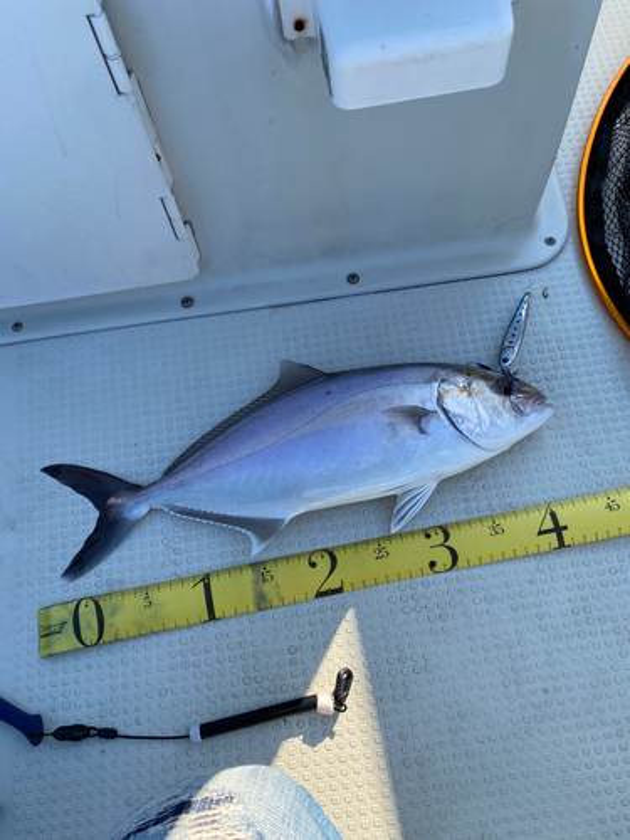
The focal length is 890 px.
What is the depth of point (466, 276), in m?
0.947
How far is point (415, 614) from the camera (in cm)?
84.3
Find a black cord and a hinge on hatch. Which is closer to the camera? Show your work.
Black cord: at (101, 733), depth ~ 81.2 cm
Hinge on hatch: at (110, 52), depth ~ 69.6 cm
Depths: 69.6 < 81.2
Closer: hinge on hatch
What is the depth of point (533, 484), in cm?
87.7
